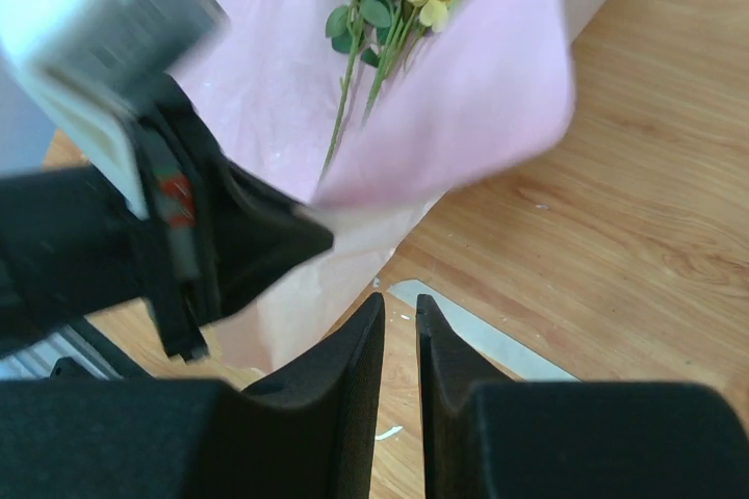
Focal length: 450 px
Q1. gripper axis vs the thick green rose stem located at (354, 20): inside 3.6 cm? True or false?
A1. false

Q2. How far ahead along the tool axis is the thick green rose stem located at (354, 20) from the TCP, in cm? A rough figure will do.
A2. 34

